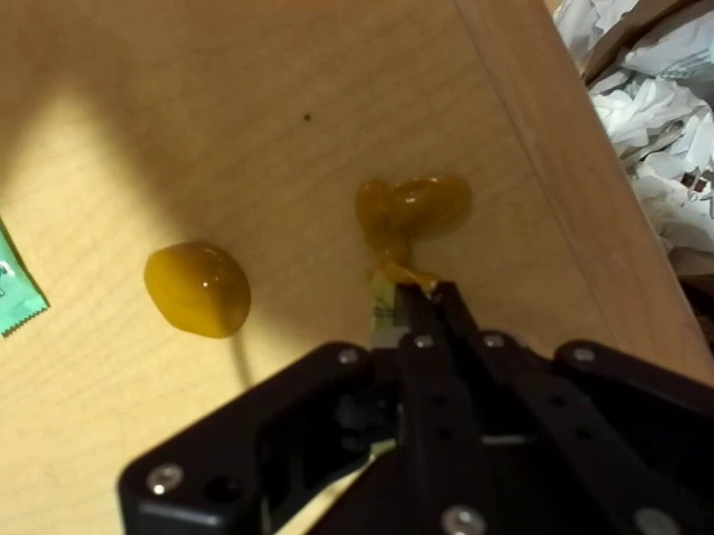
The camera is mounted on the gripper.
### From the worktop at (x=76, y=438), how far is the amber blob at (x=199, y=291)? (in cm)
~11.0 centimetres

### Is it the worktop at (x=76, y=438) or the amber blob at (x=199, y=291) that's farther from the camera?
the worktop

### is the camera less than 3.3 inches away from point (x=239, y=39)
no

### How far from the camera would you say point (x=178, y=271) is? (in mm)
~217 millimetres

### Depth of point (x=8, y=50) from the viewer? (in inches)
~9.2 inches

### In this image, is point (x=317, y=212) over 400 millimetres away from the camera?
no

